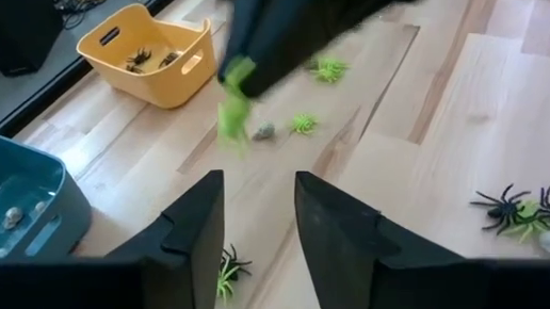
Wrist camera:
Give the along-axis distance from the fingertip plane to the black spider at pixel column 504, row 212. 93 millimeters
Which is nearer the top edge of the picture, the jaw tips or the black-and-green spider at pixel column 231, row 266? The jaw tips
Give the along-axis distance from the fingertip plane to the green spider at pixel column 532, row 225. 82 millimeters
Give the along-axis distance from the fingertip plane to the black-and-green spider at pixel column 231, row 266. 97 millimeters
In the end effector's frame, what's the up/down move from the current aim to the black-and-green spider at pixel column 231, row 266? Down by 120 millimeters
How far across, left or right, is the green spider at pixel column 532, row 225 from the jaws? Right by 178 millimeters
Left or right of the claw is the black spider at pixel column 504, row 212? Right
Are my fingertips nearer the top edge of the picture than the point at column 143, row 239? Yes
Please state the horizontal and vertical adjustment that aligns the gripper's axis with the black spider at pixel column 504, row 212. Right by 168 millimeters, then down by 73 millimeters
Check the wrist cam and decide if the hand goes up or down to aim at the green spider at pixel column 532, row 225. Down
